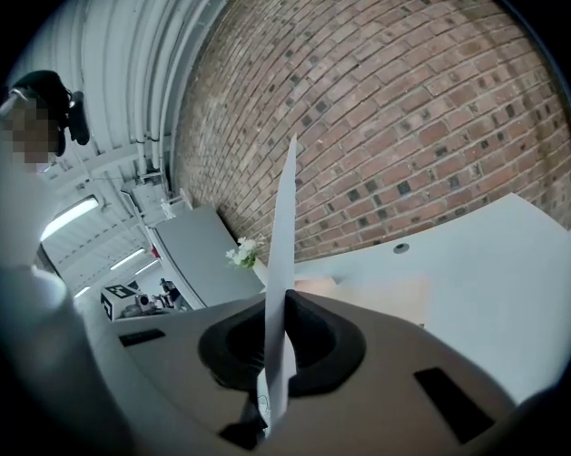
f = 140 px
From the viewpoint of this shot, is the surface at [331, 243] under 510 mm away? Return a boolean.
False

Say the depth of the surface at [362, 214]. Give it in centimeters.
52 cm

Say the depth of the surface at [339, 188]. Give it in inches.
21 in

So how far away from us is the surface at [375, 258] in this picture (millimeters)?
454 mm

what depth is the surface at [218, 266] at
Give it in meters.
0.99 m

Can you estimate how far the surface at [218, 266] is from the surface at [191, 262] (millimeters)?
209 mm

